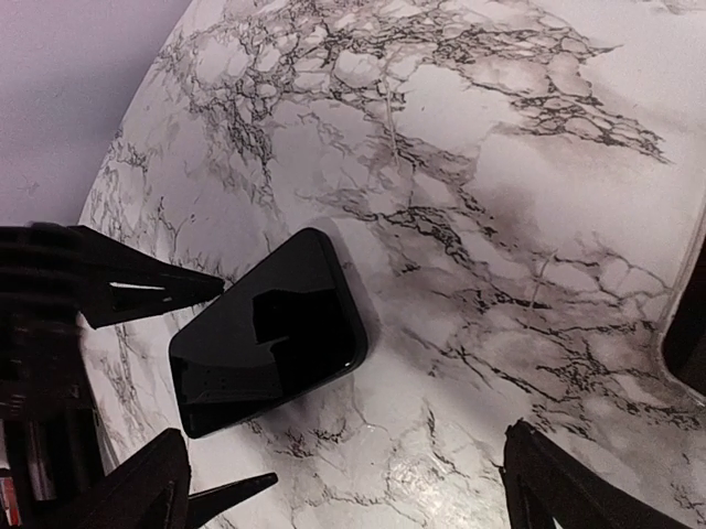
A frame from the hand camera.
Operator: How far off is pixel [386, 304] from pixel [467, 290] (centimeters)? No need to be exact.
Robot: Approx. 4cm
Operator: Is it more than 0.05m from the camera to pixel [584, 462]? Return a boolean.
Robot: True
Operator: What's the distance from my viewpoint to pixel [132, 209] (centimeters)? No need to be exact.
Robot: Approx. 34cm
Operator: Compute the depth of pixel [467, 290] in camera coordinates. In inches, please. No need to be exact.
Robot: Approx. 6in
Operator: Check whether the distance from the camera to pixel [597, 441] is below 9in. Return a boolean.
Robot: True
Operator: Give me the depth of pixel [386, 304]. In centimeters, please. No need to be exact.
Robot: Approx. 16cm
